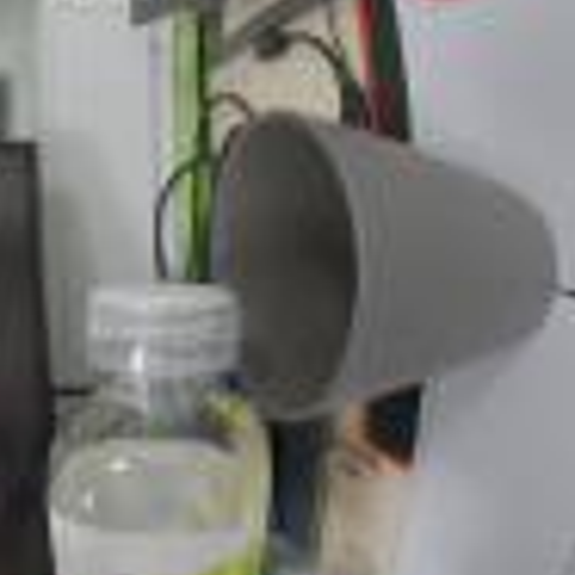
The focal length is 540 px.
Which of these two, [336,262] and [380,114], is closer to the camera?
[336,262]

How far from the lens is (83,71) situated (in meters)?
0.401

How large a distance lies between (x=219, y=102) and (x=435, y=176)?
12.32 inches

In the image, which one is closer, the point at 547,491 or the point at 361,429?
the point at 547,491

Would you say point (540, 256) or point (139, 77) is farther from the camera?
point (139, 77)

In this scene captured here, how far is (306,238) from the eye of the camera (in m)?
0.196

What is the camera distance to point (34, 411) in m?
0.307

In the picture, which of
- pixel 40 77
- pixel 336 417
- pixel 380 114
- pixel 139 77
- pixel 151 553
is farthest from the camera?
pixel 139 77

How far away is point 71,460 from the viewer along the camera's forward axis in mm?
101

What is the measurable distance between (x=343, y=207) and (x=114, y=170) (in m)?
0.289

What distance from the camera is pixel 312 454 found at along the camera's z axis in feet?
1.060

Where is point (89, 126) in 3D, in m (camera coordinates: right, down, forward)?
(-0.153, -0.136, 0.409)

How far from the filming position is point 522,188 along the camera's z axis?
190 mm

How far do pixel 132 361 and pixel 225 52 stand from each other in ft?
1.239

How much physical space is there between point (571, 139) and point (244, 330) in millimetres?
139

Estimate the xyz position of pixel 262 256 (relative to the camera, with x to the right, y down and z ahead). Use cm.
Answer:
(-0.8, -1.1, 19.2)

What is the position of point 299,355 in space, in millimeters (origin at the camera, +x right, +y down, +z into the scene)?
(4, 22, 180)

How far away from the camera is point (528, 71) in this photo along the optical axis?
17.8cm

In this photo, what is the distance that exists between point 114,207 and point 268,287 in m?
0.277

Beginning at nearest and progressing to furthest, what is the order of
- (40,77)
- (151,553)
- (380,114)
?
(151,553) → (380,114) → (40,77)

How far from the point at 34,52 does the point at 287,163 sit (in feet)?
1.132

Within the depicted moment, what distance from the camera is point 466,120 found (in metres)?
0.211

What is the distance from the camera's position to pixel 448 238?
133 mm
